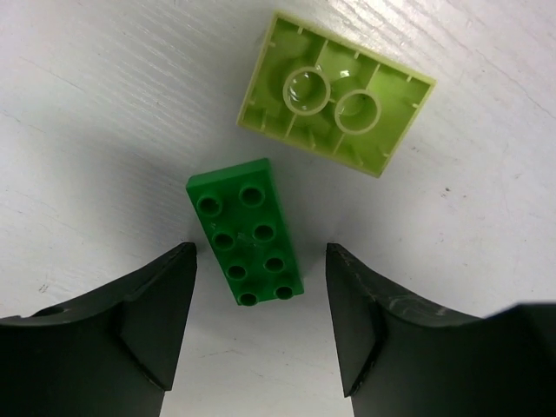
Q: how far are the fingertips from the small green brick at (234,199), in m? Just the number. 0.032
